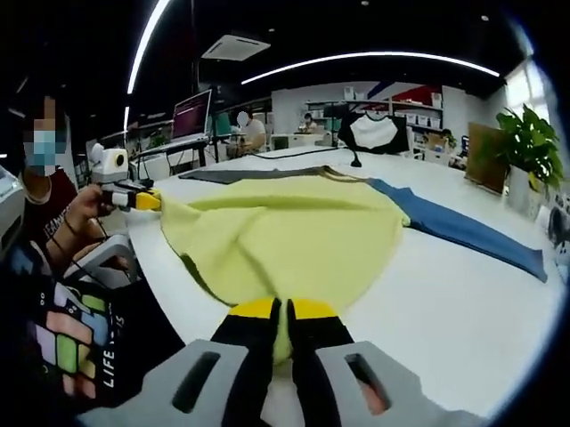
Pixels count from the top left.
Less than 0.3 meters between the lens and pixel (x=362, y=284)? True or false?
true

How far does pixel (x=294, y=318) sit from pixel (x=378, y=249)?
0.13 meters

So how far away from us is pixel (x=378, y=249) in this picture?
0.17 meters

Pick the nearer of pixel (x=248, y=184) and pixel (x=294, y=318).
pixel (x=294, y=318)

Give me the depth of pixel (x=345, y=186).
0.36 meters

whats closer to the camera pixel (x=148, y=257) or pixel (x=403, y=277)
pixel (x=403, y=277)

